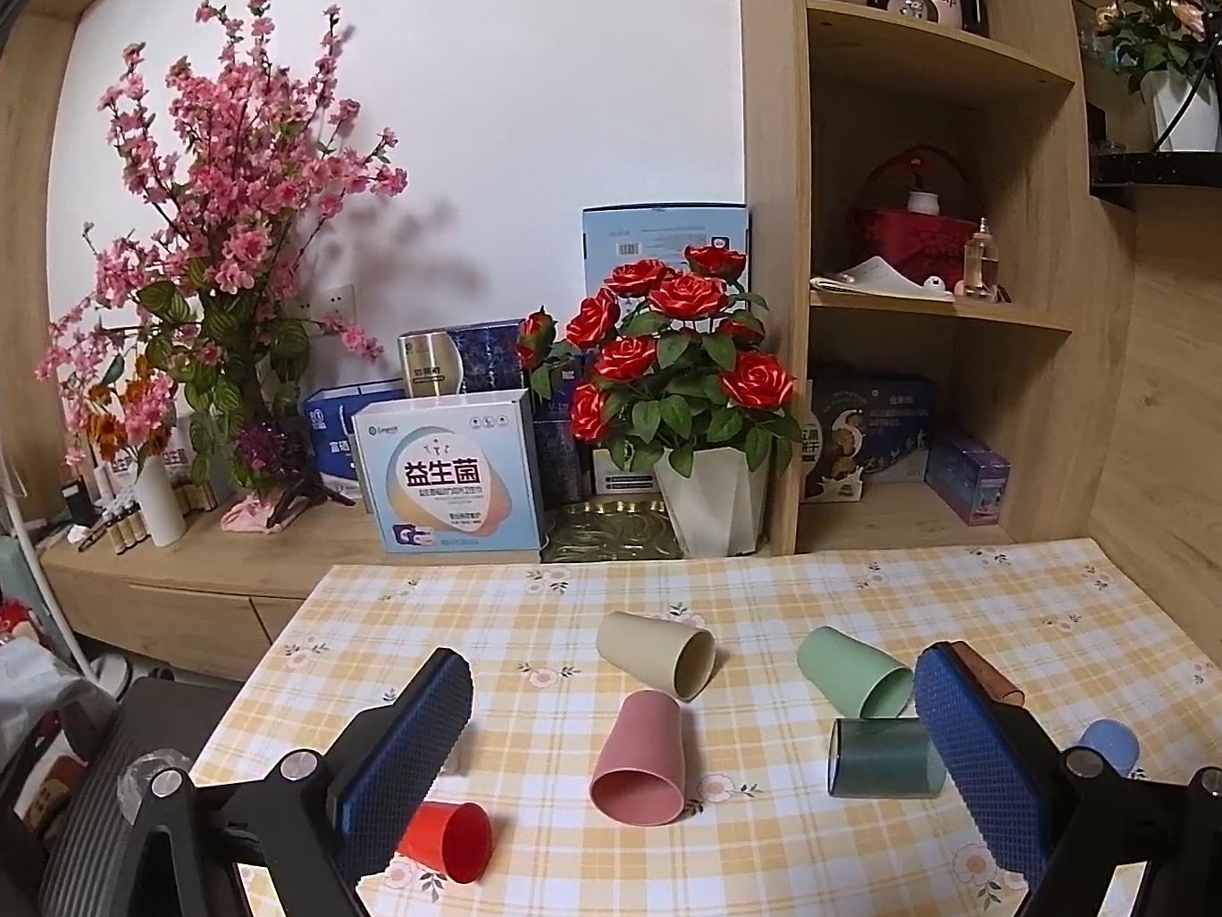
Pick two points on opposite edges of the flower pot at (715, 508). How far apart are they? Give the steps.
True span ≈ 13.3 cm
Edge pixels: (667, 508), (765, 496)
Apparent span = √((765 − 667)² + (508 − 496)²) = 99 px
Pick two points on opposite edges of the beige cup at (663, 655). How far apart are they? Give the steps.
True span ≈ 12.0 cm
Edge pixels: (597, 633), (712, 671)
Apparent span = √((712 − 597)² + (671 − 633)²) = 121 px
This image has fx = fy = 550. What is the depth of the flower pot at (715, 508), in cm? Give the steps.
Distance from the camera = focal length × true span / apparent span = 550 × 13.3 / 99 = 73.9 cm
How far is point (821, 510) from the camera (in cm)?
91.5
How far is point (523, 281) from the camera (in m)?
0.915
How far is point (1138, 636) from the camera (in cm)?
52.2
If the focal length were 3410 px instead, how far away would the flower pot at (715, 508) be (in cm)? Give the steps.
Distance from the camera = focal length × true span / apparent span = 3410 × 13.3 / 99 = 458.1 cm
